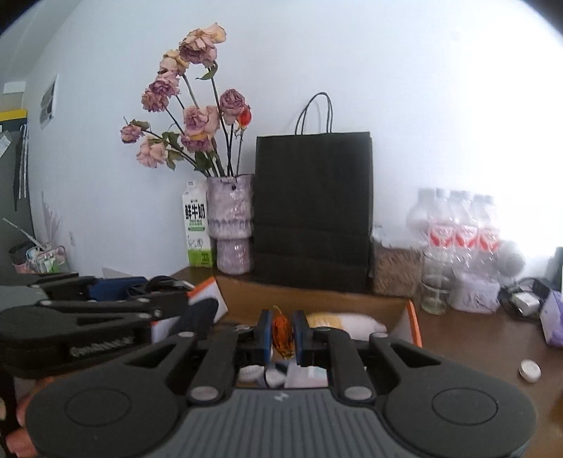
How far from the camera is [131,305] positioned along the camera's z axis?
0.429ft

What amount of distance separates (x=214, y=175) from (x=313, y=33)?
0.46 metres

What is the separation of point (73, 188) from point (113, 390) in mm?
1618

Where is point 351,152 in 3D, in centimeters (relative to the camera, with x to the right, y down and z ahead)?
(13.1, -19.4, 46.0)

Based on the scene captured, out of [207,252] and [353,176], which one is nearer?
[353,176]

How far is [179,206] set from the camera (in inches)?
31.97

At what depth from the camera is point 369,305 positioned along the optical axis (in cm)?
37.1

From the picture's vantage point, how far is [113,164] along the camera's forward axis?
35.56 inches

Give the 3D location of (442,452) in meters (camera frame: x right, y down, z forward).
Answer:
(0.031, 0.038, 0.032)

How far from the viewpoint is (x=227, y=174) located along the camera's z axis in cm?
57.7

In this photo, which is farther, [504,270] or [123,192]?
[123,192]

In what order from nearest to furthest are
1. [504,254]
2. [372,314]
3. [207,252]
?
[372,314]
[504,254]
[207,252]

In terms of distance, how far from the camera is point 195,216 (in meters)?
0.67

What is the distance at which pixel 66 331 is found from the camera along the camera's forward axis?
3.09 inches

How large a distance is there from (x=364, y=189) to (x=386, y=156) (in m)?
0.15

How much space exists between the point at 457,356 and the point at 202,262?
642 mm

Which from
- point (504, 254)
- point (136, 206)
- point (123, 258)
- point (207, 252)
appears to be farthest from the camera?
point (123, 258)

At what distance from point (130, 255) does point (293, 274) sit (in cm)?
80.7

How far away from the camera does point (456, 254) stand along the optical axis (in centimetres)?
47.7

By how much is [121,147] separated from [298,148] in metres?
0.80

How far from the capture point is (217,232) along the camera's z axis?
2.004 ft

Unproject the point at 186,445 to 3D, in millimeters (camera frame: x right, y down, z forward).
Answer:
(-18, 36, 38)

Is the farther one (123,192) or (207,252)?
(123,192)
